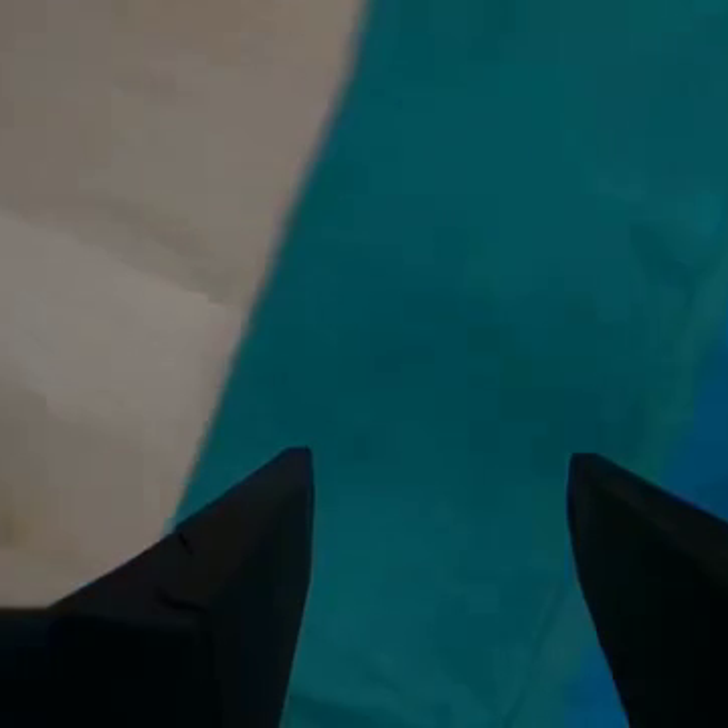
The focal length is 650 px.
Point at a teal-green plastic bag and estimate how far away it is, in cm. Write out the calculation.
Pixel: (565, 150)
Edge pixels: (291, 218), (692, 412)
Size in the image = √((692 - 291)² + (412 - 218)²) = 445 px
Real size ≈ 13.0 cm
Depth = focal length × real size / size in the image = 650 × 13.0 / 445 = 19.0 cm
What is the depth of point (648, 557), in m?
0.078
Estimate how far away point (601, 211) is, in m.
0.186
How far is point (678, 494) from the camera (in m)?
0.191
